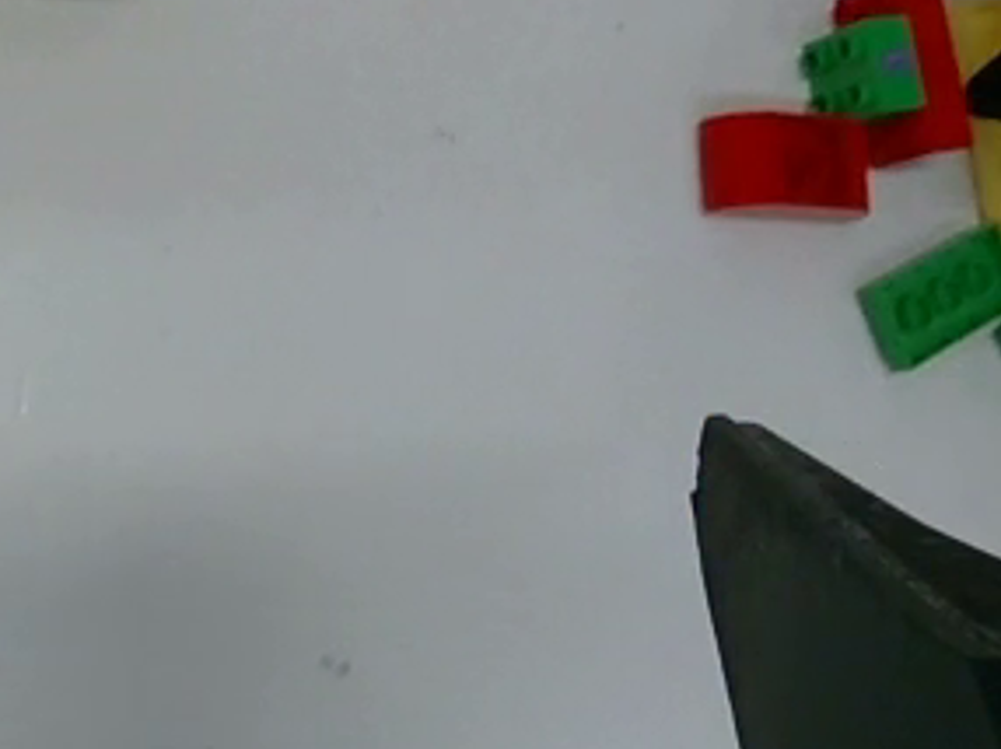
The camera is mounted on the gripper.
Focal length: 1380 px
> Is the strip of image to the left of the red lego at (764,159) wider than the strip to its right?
yes
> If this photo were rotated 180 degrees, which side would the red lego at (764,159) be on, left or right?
left
